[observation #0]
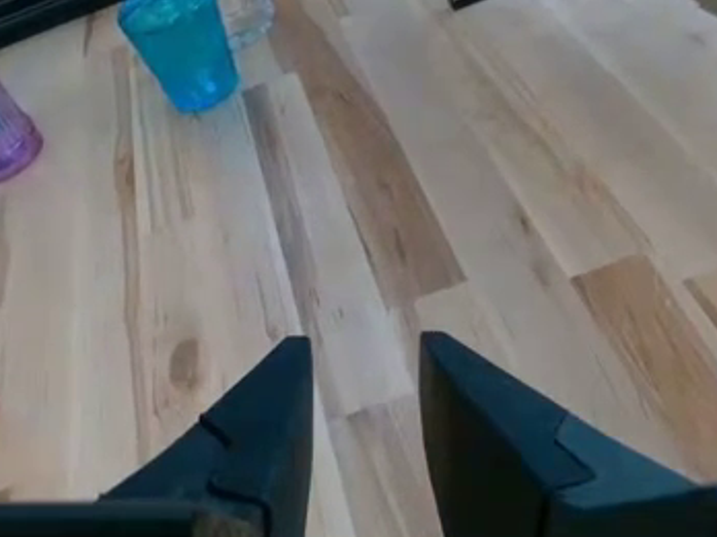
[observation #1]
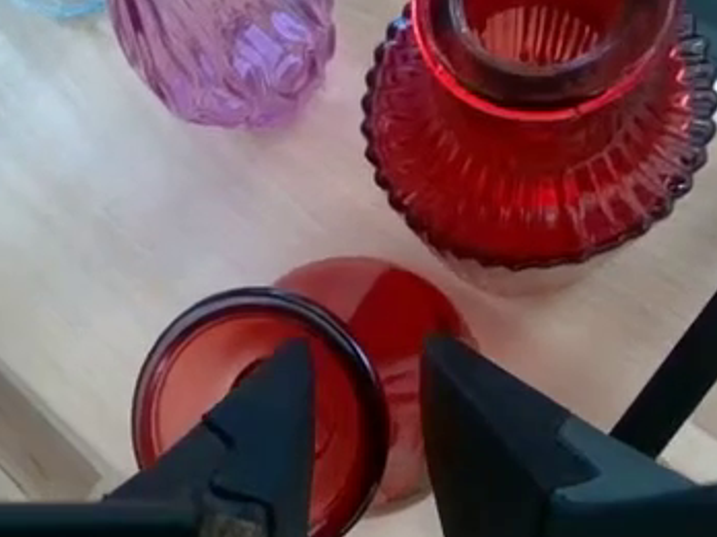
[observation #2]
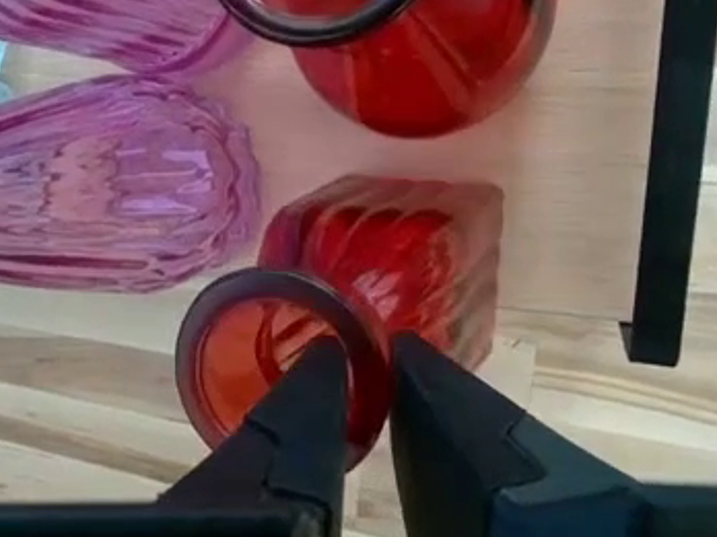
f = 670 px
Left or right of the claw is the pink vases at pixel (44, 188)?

left

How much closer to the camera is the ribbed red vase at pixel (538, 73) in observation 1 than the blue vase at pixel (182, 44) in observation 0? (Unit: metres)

0.382 meters

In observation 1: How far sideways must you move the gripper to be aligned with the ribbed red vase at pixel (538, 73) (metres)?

right: 0.017 meters

